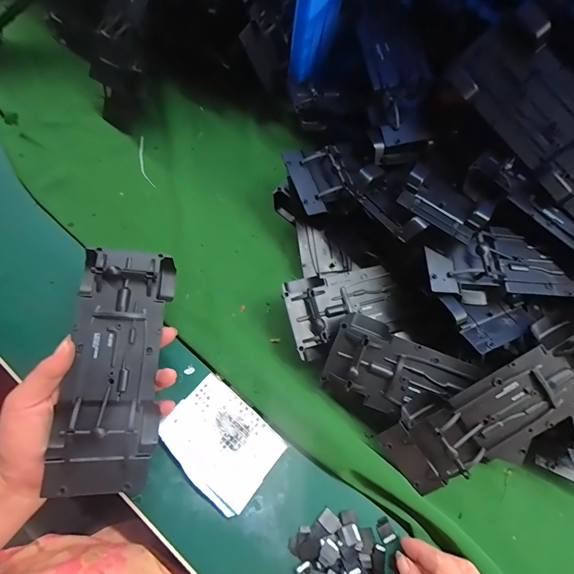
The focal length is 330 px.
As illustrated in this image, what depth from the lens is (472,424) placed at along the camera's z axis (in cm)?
27.6

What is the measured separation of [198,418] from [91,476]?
3.56 inches

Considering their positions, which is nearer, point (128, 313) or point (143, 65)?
point (128, 313)

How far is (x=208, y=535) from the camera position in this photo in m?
0.283

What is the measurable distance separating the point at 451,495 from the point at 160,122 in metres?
0.524

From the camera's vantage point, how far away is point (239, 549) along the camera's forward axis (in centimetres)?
28.1

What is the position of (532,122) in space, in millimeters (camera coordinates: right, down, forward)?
(230, -154, 314)

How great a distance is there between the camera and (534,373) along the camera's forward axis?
0.876ft

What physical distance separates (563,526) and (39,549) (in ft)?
1.615

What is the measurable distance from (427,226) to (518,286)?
0.319ft

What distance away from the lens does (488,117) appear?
0.323 m

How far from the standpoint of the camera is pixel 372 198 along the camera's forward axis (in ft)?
1.055

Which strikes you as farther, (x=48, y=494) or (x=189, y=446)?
(x=189, y=446)

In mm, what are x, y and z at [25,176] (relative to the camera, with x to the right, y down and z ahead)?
(-299, -126, 382)

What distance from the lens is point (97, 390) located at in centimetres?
26.7

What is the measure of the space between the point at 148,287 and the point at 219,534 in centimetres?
22.0

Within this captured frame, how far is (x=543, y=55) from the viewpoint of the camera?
0.300 meters

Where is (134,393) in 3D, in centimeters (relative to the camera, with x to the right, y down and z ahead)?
(-12.5, 8.7, 27.4)

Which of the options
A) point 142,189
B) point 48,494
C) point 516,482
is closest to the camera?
point 48,494

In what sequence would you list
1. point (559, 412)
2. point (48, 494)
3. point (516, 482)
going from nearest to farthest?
1. point (48, 494)
2. point (559, 412)
3. point (516, 482)

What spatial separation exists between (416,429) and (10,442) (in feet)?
1.041

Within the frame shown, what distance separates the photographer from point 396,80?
1.215 ft
